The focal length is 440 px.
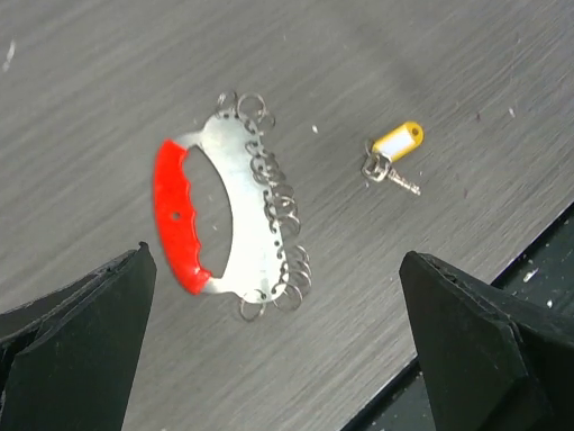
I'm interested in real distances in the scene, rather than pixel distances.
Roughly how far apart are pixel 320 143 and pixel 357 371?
0.588ft

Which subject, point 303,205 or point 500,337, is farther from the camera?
point 303,205

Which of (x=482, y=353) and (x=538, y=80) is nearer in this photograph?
(x=482, y=353)

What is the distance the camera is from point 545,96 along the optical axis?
40.4cm

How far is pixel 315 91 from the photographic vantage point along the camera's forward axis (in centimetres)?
36.5

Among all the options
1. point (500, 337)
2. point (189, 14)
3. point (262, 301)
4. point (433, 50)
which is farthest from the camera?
point (433, 50)

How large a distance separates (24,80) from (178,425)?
275mm

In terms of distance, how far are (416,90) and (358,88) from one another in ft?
0.17

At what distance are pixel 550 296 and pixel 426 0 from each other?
0.28 m

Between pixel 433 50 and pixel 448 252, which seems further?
pixel 433 50

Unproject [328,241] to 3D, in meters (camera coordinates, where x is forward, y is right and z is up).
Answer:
(0.345, 0.032, -0.020)

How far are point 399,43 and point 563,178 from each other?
0.19 metres

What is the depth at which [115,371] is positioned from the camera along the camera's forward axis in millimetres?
116

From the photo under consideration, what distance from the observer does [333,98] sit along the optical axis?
367mm

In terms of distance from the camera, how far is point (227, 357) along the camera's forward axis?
318mm

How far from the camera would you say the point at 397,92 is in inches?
14.88

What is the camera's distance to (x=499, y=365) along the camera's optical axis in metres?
0.09

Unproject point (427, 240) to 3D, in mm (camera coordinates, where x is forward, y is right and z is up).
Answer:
(359, 114, -20)

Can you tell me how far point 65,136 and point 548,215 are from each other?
402mm

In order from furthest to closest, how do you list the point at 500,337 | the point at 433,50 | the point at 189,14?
the point at 433,50 → the point at 189,14 → the point at 500,337

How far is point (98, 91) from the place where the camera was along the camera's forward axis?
1.099 feet

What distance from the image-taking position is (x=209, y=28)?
359 millimetres

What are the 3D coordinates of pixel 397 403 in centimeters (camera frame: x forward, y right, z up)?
(33.2, 8.3, -14.1)
